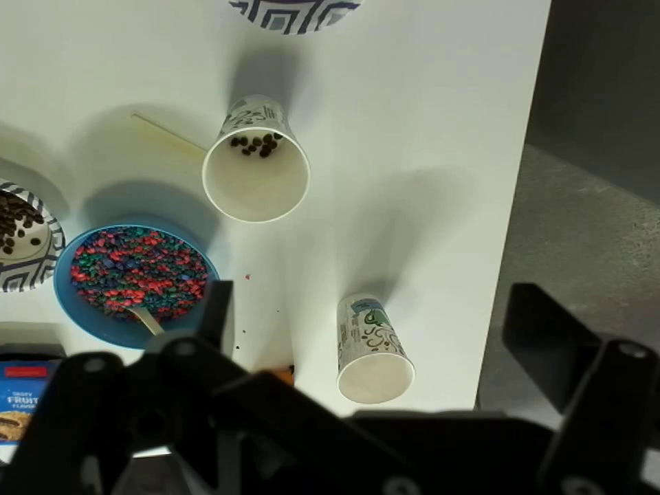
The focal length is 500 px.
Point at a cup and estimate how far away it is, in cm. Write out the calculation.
Position in the image: (375, 365)
Opposite edges: (376, 298), (376, 403)
Span in the image = 403 − 298 = 105 px
Actual span ≈ 12.4 cm
Depth = focal length × actual span / span in the image = 500 × 12.4 / 105 = 59.0 cm
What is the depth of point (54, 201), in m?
0.54
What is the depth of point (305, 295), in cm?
62.8
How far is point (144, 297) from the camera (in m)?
0.56
